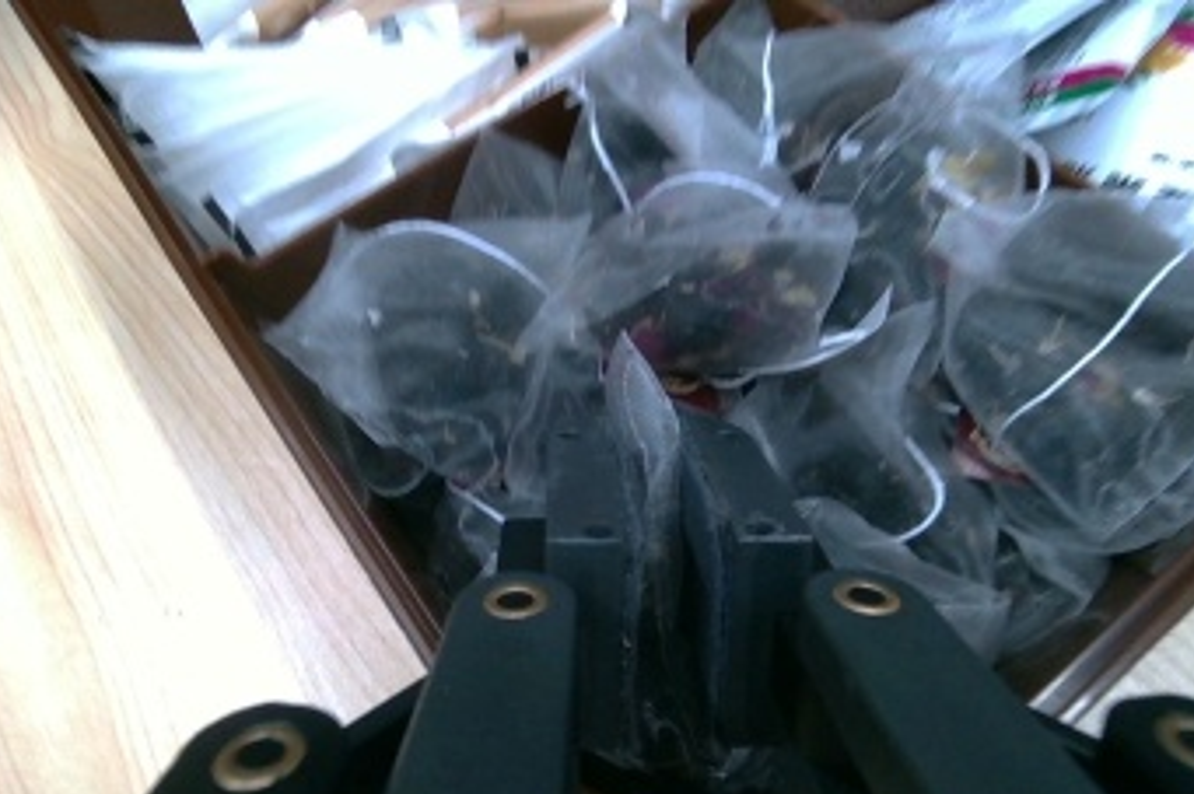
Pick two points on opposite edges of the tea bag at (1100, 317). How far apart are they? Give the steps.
Actual span ≈ 4.0 cm
Endpoints: (988, 447), (1172, 235)
Apparent span = √((1172 − 988)² + (447 − 235)²) = 281 px
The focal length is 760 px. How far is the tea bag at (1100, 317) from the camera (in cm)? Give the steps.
Distance = focal length × actual span ÷ apparent span = 760 × 4.0 ÷ 281 = 10.8 cm
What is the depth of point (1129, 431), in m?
0.112
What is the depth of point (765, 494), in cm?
8.1
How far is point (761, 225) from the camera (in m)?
0.119
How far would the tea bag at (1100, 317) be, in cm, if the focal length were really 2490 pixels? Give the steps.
Distance = focal length × actual span ÷ apparent span = 2490 × 4.0 ÷ 281 = 35.4 cm
